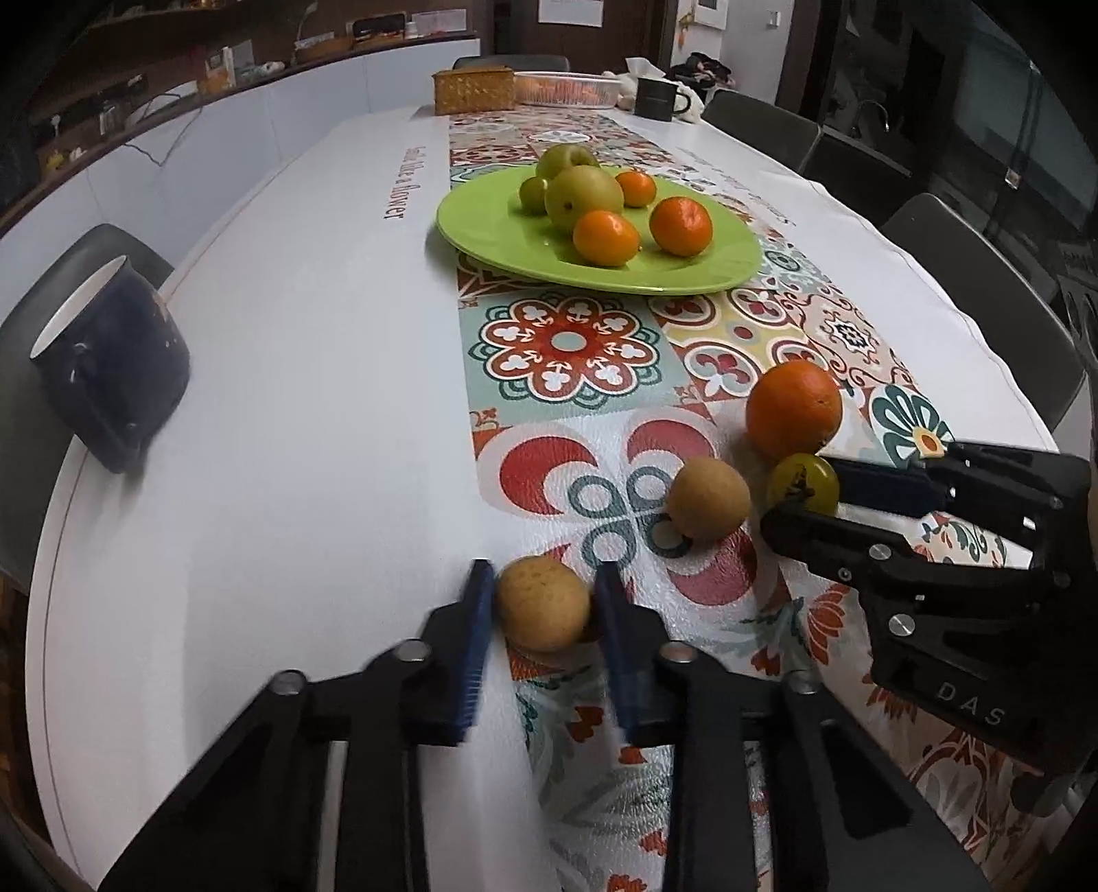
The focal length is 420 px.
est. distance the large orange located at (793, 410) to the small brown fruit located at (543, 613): 11.0 centimetres.
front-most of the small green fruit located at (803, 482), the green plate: The small green fruit.
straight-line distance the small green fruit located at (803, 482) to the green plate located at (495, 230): 22.5 centimetres.
